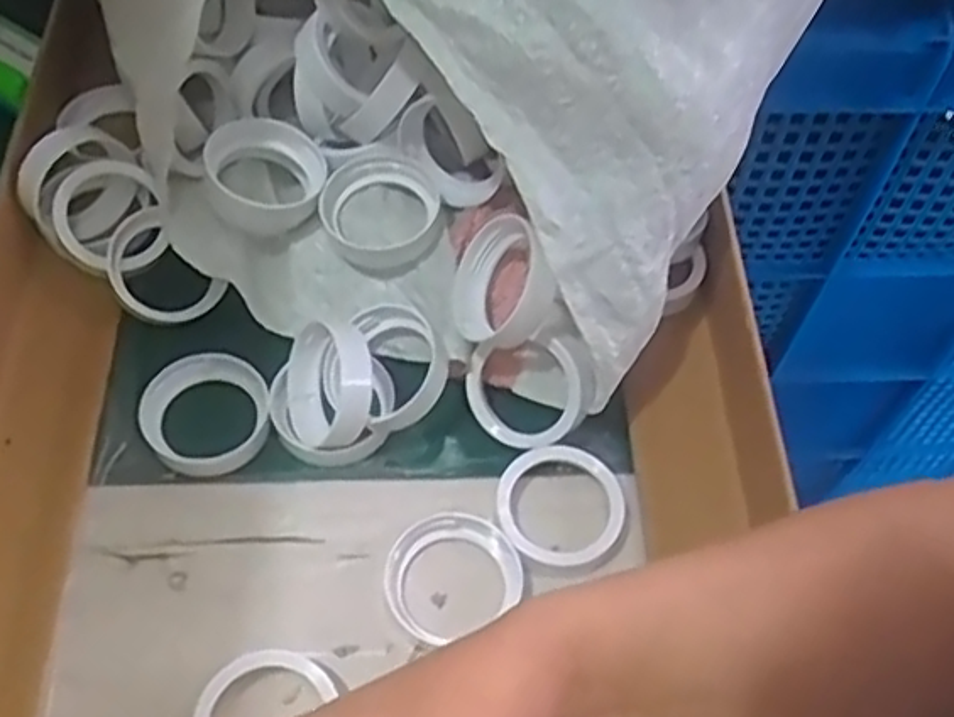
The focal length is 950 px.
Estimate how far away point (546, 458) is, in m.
0.383
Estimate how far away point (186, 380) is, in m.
0.404
